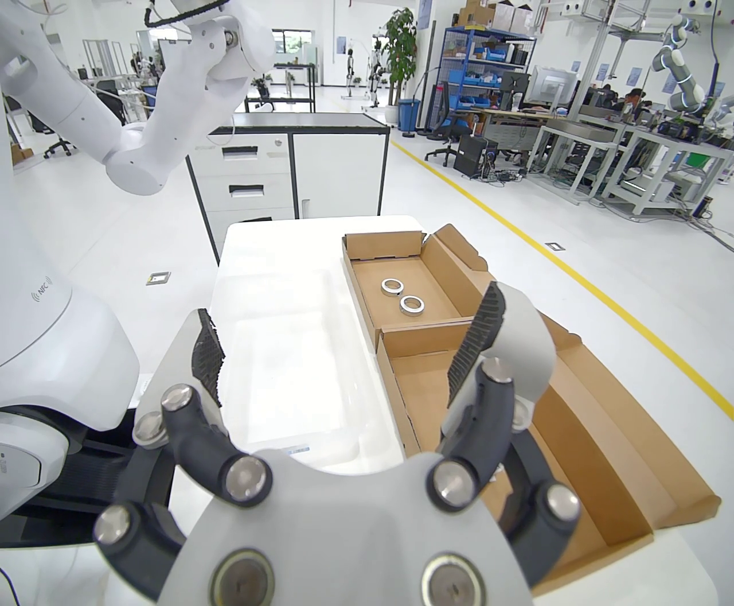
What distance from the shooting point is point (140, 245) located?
1897 mm

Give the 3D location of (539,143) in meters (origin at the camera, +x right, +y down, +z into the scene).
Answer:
(2.516, -1.987, 3.568)

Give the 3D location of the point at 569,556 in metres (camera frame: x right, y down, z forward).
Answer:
(0.245, 0.299, 0.275)

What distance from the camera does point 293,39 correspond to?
473.5cm

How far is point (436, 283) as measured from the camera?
65.4cm

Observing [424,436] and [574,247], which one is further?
[574,247]

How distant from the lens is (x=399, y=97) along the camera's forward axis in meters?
5.063

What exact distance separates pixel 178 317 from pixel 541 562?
5.397 feet

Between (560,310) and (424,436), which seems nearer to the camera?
(424,436)

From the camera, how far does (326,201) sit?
3.822 feet

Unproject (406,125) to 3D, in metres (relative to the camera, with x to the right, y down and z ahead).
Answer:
(0.962, -3.012, 4.969)

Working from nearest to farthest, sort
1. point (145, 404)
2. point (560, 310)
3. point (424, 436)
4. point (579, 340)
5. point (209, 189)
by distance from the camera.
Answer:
point (145, 404) → point (424, 436) → point (579, 340) → point (209, 189) → point (560, 310)

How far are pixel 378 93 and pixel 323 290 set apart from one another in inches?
241.71

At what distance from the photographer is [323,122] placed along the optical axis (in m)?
1.064

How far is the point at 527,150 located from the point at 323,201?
13.152ft

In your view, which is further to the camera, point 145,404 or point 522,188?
point 522,188

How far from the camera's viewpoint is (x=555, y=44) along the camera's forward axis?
401.6cm

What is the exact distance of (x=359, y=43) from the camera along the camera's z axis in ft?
16.211

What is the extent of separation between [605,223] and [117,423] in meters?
3.810

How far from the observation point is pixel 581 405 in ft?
1.192

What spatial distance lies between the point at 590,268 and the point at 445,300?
2141mm

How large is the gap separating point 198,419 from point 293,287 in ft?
1.824

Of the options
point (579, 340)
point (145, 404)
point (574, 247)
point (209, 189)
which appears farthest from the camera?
point (574, 247)
